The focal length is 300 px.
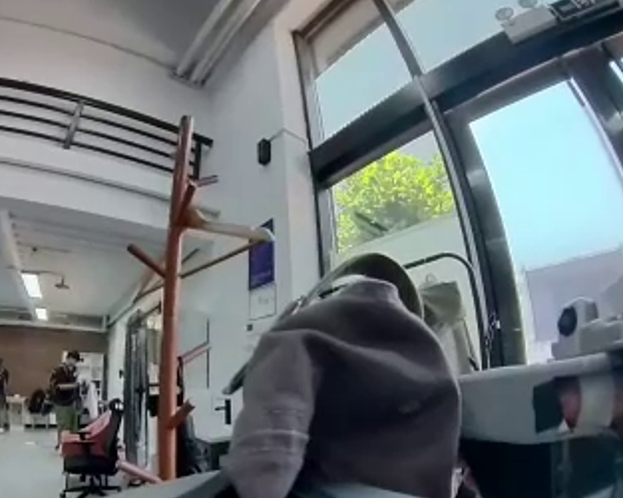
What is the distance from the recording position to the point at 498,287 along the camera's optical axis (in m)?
1.29

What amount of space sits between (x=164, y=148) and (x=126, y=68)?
123.8cm

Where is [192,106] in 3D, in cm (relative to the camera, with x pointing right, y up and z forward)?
(-137.6, 181.1, 350.1)

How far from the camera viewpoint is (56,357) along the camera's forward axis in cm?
392.5

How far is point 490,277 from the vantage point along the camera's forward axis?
1.31 meters

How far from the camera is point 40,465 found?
2290 millimetres

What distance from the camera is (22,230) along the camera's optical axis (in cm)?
232.1

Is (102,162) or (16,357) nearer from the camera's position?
(102,162)

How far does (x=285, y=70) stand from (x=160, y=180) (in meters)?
1.47

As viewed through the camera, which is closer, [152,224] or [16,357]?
[152,224]

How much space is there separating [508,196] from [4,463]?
19.088 feet

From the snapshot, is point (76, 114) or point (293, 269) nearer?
point (293, 269)

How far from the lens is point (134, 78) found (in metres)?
3.04

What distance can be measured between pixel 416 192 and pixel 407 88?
0.67 m

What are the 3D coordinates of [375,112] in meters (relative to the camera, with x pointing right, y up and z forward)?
(0.427, 0.899, 2.014)

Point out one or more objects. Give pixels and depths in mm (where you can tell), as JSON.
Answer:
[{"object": "coat rack", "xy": [172, 285], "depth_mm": 514}, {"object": "cap", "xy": [411, 283]}]

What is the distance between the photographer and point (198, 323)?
2392mm

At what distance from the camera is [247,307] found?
2.02m
